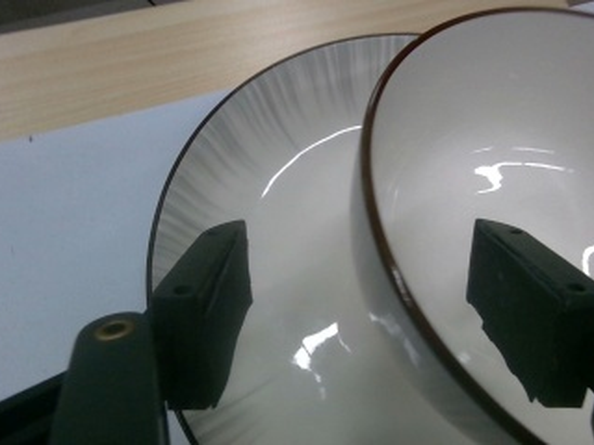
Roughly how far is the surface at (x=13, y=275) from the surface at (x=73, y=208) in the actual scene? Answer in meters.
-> 0.030 meters
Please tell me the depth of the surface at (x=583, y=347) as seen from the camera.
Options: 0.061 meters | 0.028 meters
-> 0.061 meters
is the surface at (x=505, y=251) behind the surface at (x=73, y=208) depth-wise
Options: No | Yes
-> No
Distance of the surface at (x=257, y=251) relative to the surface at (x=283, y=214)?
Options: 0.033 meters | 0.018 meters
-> 0.018 meters
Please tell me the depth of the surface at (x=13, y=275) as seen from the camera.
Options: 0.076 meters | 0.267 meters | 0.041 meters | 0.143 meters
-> 0.143 meters
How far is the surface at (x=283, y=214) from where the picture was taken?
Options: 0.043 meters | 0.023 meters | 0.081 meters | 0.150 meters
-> 0.150 meters
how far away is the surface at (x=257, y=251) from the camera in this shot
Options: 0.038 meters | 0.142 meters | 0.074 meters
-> 0.142 meters
